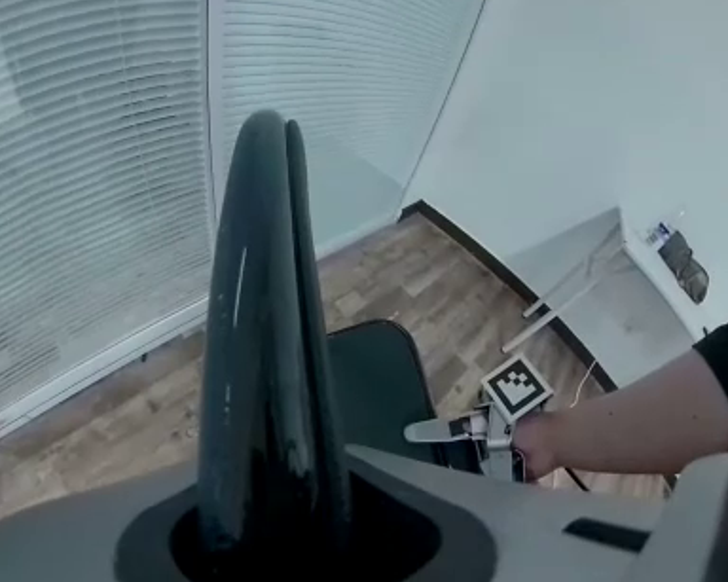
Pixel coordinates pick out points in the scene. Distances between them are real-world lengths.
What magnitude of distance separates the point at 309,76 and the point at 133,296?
81.5cm

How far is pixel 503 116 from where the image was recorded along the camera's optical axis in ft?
4.27

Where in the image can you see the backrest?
(260,319)

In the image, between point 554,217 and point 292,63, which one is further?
point 554,217

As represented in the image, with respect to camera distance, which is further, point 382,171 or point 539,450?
point 382,171

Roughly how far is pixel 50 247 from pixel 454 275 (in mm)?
1795

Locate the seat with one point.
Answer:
[376, 376]

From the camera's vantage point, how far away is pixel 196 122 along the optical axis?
0.52m

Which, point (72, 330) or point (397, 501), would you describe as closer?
point (397, 501)

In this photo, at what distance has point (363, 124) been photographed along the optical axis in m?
0.96

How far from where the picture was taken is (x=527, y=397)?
1.123 feet

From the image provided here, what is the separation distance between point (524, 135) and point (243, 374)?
1.70 metres

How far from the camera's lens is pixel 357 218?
1.44 m

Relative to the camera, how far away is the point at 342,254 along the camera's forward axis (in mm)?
1469

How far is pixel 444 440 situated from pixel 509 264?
1708 mm

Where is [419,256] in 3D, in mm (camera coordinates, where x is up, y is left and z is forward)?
(199, -327, 1698)

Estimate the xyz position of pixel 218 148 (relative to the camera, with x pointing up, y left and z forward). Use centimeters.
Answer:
(35.8, 33.9, 60.4)

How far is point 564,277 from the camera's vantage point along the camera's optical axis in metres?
1.60

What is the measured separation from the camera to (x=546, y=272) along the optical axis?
1.66 metres
